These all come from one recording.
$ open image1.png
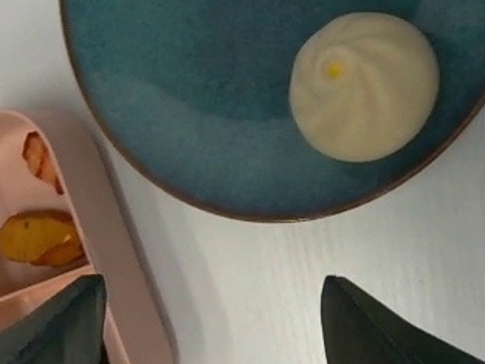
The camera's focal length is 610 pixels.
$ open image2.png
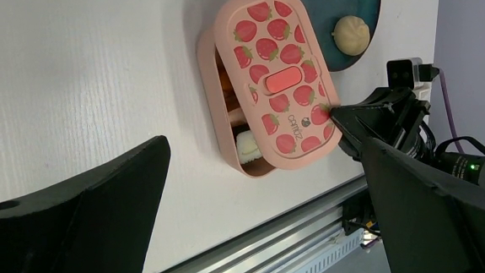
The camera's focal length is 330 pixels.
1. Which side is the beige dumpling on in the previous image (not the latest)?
right
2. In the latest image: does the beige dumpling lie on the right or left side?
right
